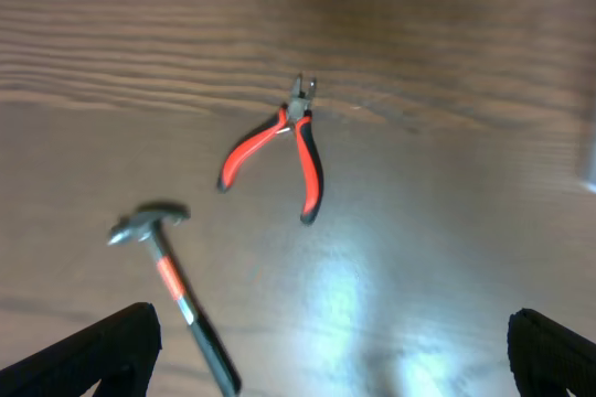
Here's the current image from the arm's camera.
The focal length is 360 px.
Could you tell me the side and height adjustment to line the gripper up with the pliers at <298, 110>?
(1) 0.027 m right, 0.013 m up
(2) 0.027 m left, 0.013 m up

2

How far off is the pliers at <298, 110> from whoever took this picture?
(1) 0.080 m
(2) 0.044 m
(3) 0.148 m
(4) 0.272 m

4

The small hammer at <172, 291>: nearer than 0.2 m to the end effector's fingertips?
(1) No
(2) Yes

1

